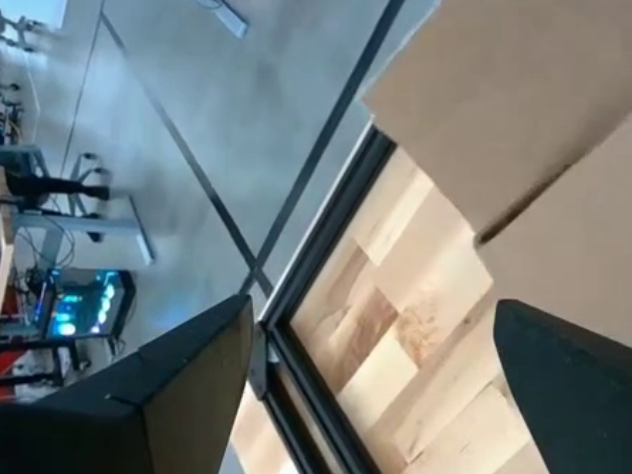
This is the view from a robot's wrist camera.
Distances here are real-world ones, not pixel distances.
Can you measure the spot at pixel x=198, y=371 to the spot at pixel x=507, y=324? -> 63 millimetres
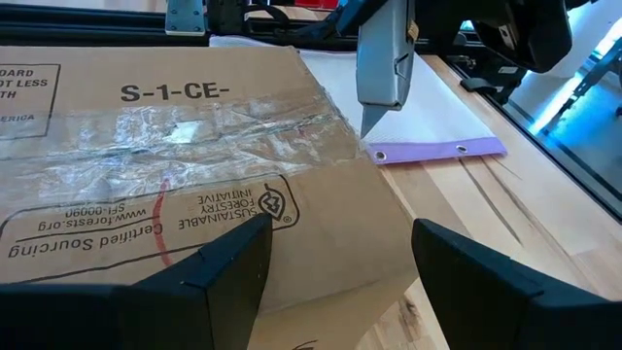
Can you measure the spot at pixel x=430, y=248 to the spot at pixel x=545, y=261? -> 273 millimetres
